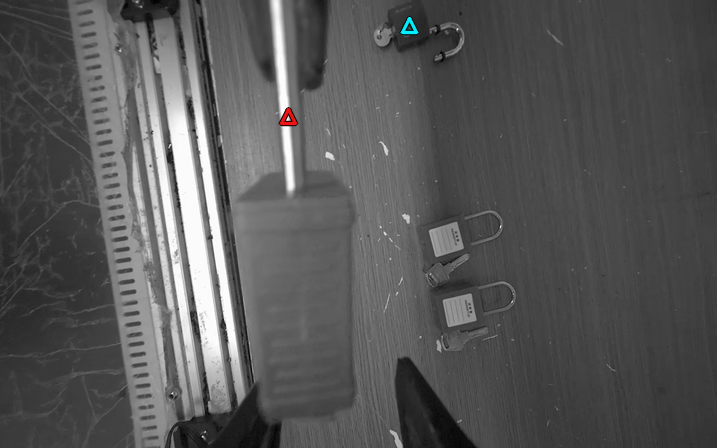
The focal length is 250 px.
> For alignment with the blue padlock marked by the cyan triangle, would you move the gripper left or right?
For the blue padlock marked by the cyan triangle, it's right.
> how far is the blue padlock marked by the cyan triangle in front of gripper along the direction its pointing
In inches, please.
10.1 inches or so.
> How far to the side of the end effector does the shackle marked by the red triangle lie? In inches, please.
0.4 inches left.
